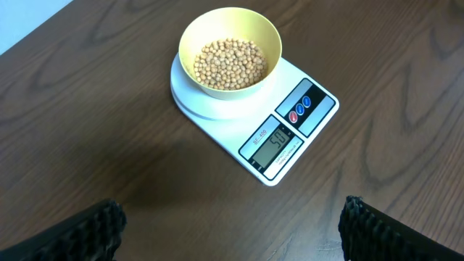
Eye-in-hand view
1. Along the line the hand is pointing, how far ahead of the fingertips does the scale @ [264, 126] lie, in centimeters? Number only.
20.1
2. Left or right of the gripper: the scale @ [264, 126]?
right
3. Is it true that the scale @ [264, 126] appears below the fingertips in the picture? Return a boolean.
False
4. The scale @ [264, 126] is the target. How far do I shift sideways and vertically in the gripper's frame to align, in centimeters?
4.0 right, 5.5 down
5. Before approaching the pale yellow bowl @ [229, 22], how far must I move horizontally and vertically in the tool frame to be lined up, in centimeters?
0.6 left, 6.4 up
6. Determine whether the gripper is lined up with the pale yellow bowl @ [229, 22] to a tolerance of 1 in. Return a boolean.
False
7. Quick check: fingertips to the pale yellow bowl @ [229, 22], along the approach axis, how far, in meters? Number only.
0.262
